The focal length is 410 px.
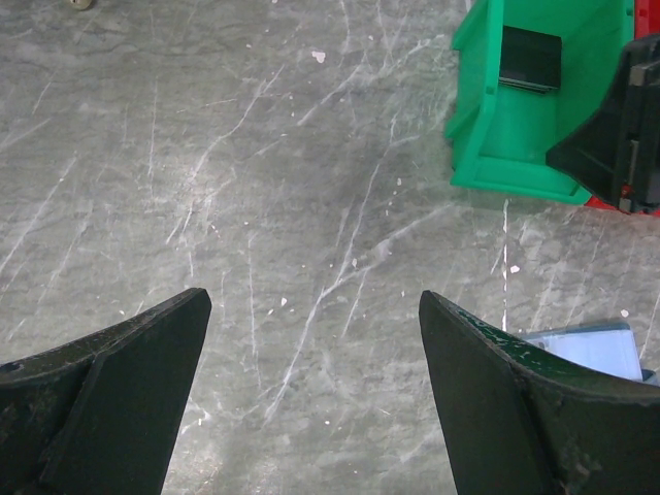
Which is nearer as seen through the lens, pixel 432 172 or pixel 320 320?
pixel 320 320

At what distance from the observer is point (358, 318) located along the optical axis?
0.34m

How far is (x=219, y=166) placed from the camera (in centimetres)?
34.0

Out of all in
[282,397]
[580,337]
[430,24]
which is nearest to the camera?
[282,397]

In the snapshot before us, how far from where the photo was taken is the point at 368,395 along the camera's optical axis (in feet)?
1.08

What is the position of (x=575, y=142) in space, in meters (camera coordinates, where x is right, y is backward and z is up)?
(0.177, -0.287, 0.077)

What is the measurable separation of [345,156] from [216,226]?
4.99 inches

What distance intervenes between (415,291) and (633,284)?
211 mm

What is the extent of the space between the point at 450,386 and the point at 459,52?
14.11 inches

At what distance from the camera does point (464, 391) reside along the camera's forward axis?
111 mm

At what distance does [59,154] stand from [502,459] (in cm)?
37.3

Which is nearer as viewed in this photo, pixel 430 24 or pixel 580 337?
pixel 580 337

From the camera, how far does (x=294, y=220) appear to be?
341 millimetres

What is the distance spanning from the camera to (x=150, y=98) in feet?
1.12

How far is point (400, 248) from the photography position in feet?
1.14

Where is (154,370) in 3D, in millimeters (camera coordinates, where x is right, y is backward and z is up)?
(-51, -116, -35)

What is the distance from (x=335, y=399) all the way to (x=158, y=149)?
253mm

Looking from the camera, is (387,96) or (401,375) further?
(387,96)

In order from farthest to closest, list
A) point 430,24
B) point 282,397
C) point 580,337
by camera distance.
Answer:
point 430,24, point 580,337, point 282,397

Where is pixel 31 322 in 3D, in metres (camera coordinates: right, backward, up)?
(-0.228, -0.306, -0.055)

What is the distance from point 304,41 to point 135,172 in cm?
18.9

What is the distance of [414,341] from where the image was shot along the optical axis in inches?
13.33

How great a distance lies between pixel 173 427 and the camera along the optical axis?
0.434 ft
